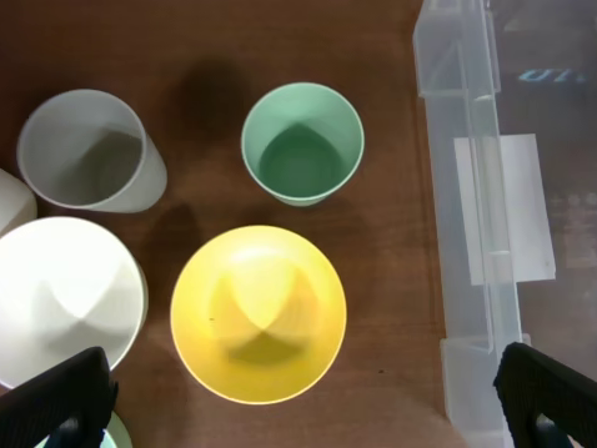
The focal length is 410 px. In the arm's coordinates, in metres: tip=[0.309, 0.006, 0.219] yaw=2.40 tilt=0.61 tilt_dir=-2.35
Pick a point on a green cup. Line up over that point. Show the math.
Green cup: at (304, 130)
Where the gripper would land: (299, 312)
Gap right in the picture ≈ 0.001 m
Gap up in the picture ≈ 0.143 m
Picture right, in the arm's axes = (cos(yaw), sin(yaw)) = (cos(2.40), sin(2.40)) = (-0.737, 0.675)
Picture up, in the arm's axes = (-sin(yaw), cos(yaw)) = (-0.675, -0.737)
Move = gap right * picture right + gap up * picture up = 0.001 * (-0.737, 0.675) + 0.143 * (-0.675, -0.737) = (-0.097, -0.105) m
New position = tip + move = (0.309, 0.006) + (-0.097, -0.105) = (0.212, -0.099) m
Length of the move = sqrt((-0.097)^2 + (-0.105)^2) = 0.143 m
Lined up before the move (within 0.02 m)? 0.143 >= 0.02, so no
